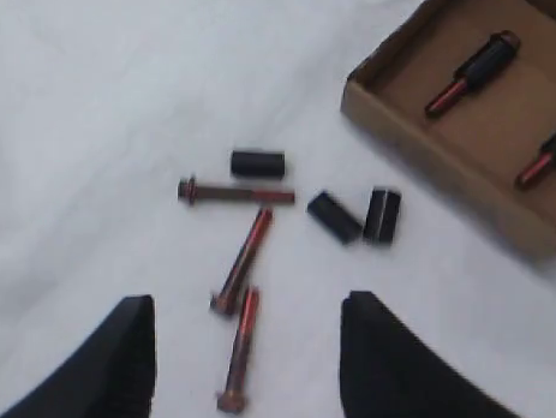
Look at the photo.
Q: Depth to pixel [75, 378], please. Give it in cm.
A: 8.3 centimeters
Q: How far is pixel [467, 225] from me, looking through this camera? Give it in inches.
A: 14.1 inches
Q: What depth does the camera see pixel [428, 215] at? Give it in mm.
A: 361 millimeters
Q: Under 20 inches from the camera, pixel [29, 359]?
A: yes
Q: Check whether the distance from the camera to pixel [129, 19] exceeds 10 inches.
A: yes
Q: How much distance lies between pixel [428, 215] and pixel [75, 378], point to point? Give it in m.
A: 0.303 meters
